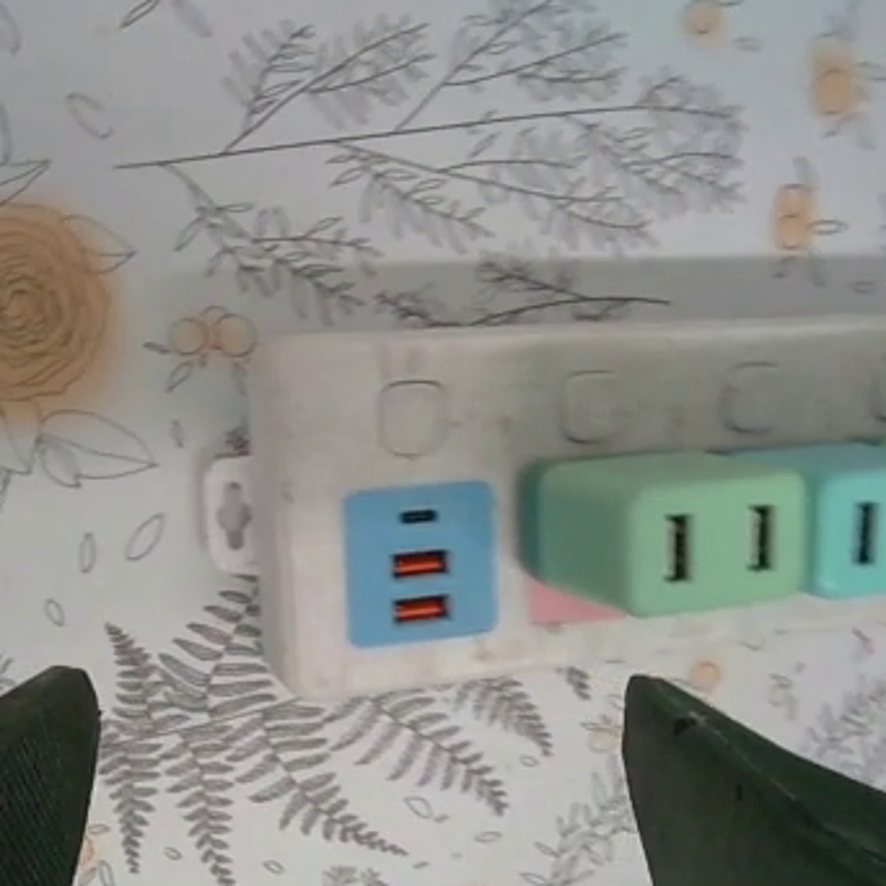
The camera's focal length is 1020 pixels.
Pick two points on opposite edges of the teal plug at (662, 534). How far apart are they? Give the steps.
Actual span ≈ 5.6 cm
Edge pixels: (522, 534), (804, 534)
Span in pixels = 804 − 522 = 282 px
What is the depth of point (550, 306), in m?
0.251
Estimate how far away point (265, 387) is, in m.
0.214
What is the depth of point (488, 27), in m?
0.235
